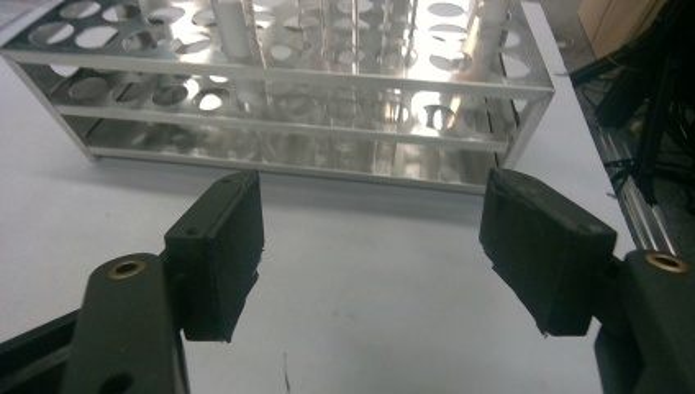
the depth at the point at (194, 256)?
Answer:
around 7.0cm
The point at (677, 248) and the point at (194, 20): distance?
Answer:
around 129.3cm
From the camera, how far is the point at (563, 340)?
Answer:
around 15.2cm
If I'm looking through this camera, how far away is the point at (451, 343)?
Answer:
around 15.1cm
